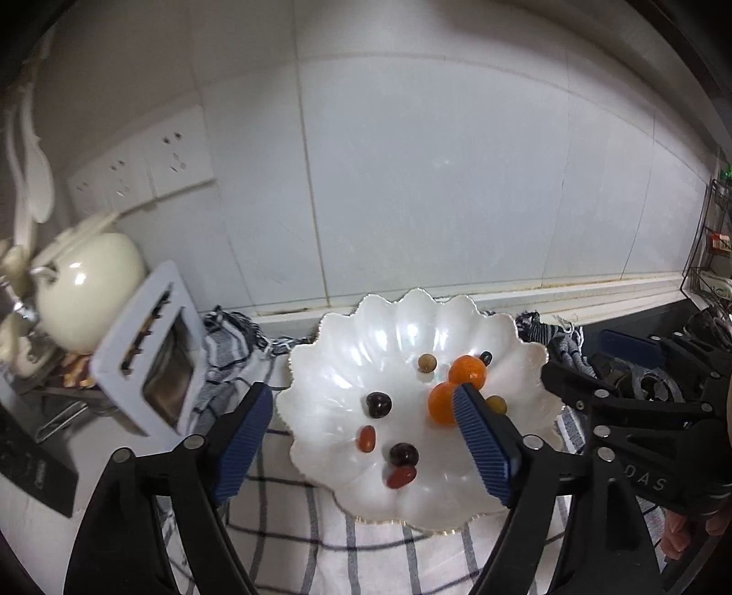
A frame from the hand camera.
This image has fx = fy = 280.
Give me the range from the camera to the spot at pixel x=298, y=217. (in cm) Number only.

30.6

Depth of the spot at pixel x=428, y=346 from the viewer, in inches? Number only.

14.1

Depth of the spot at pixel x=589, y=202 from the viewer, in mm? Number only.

305

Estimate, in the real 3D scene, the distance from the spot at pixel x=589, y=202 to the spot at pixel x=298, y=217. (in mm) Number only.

428

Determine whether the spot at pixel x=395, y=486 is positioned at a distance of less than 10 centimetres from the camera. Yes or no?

no

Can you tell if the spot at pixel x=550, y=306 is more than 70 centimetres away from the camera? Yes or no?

no

